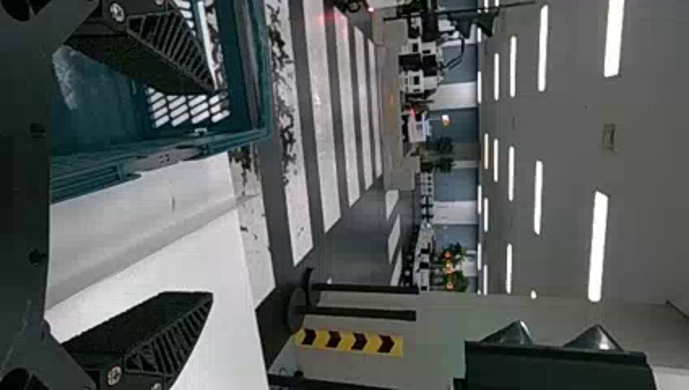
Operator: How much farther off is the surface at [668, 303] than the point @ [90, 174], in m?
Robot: 2.40m
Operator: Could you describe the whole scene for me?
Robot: The picture is turned on its side and shows a large indoor space with a grey ceiling and a dark floor painted with wide pale stripes, like a crosswalk. Black gripper fingers and a teal plastic basket are close to the camera, by a white surface. Farther off there are plants, assorted equipment and blue-grey wall panels, with black posts and a yellow and black arrow sign nearer by.
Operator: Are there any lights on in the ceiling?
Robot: Yes, several long strip lights are lit across the ceiling.
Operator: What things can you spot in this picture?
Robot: I can see a teal plastic basket, black gripper fingers, a white surface, wide pale stripes on a dark floor, black posts, a yellow and black arrow sign, some plants and ceiling lights.
